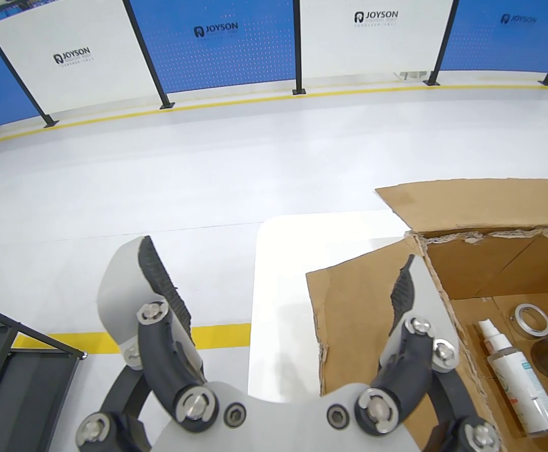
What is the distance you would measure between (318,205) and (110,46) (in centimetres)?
250.9

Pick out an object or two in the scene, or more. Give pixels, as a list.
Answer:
- metal ring (530, 320)

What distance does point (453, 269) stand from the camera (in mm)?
277

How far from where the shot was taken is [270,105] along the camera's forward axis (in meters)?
2.52

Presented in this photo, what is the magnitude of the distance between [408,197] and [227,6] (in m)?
2.70

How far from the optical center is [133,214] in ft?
5.09

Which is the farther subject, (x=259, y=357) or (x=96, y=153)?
(x=96, y=153)

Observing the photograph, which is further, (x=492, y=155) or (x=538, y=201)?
(x=492, y=155)

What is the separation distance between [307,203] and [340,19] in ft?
6.38

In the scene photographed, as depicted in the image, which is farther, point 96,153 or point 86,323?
point 96,153

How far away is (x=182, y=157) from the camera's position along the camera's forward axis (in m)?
1.96

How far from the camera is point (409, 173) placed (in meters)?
1.63

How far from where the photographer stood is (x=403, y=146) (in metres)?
1.85

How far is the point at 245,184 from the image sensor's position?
5.468ft

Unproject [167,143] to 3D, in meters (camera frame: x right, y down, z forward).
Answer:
(-0.898, -0.696, 2.134)

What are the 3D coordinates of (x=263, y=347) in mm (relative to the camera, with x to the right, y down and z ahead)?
(-14, 165, 319)

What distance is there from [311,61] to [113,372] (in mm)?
2910

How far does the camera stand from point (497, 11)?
7.004 ft
